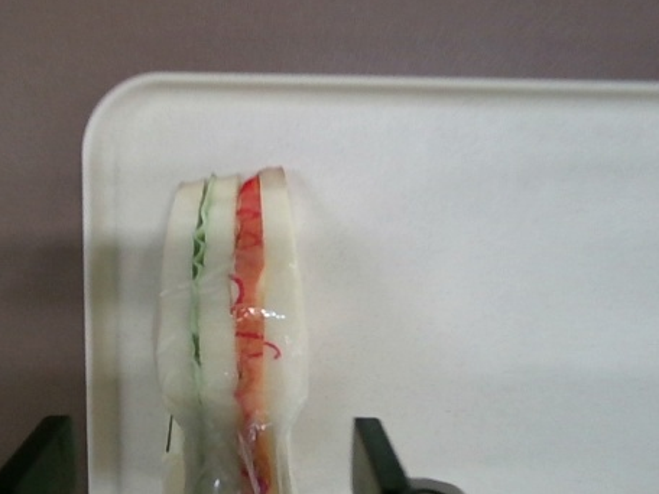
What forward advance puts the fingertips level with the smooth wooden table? can't see any smooth wooden table
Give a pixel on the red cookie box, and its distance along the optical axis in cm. not visible
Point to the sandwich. (x=234, y=374)
